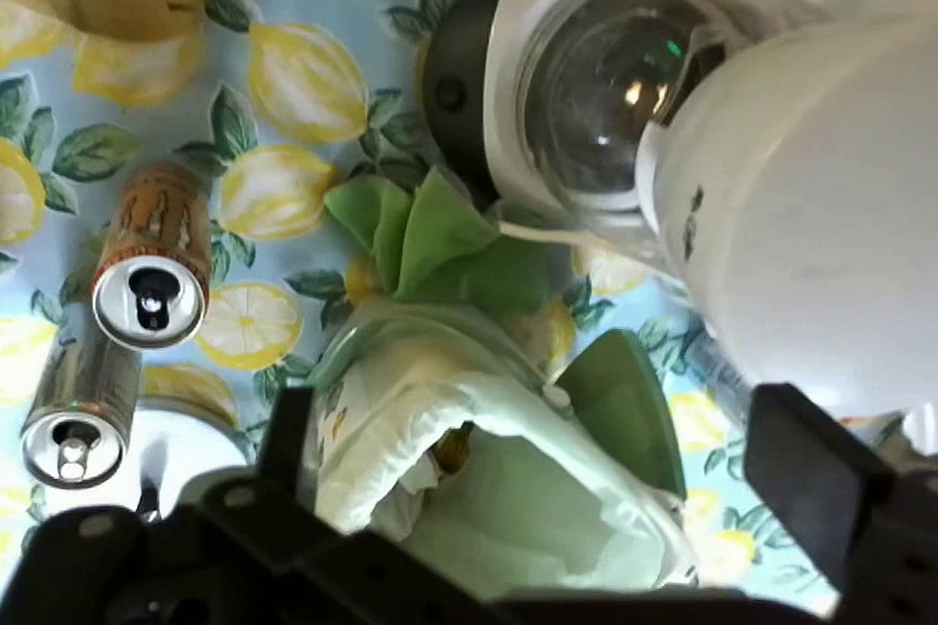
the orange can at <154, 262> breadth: 0.054 m
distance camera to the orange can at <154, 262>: 0.394 m
